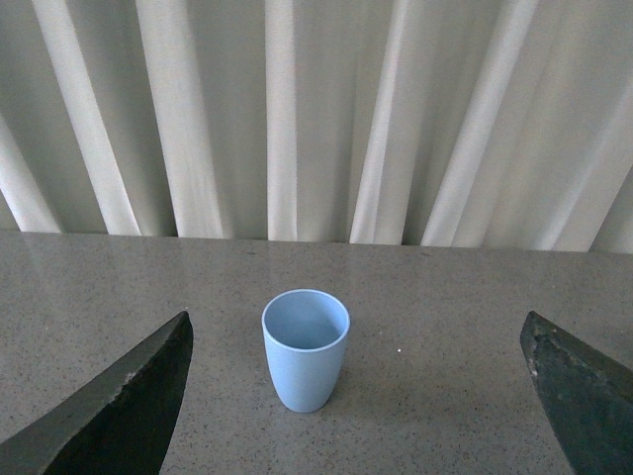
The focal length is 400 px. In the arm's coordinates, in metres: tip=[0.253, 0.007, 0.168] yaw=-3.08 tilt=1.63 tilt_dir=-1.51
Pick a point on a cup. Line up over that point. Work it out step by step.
Cup: pixel (304, 321)
Going straight down, the gripper lands: below the picture
Offset right in the picture ≈ -0.016 m
Offset up in the picture ≈ 0.244 m
Picture right, in the arm's axes = (cos(yaw), sin(yaw)) = (cos(-3.08), sin(-3.08)) = (-0.998, -0.062)
Picture up, in the arm's axes = (-sin(yaw), cos(yaw)) = (0.062, -0.998)
Move = offset right × picture right + offset up × picture up = -0.016 × (-0.998, -0.062) + 0.244 × (0.062, -0.998) = (0.031, -0.243) m
Goal = tip + move = (0.253, 0.007) + (0.031, -0.243) = (0.284, -0.236) m
Length of the move = √(0.031² + (-0.243)²) = 0.245 m
Lined up before moving (within 0.02 m)? 0.245 ≥ 0.02, so no
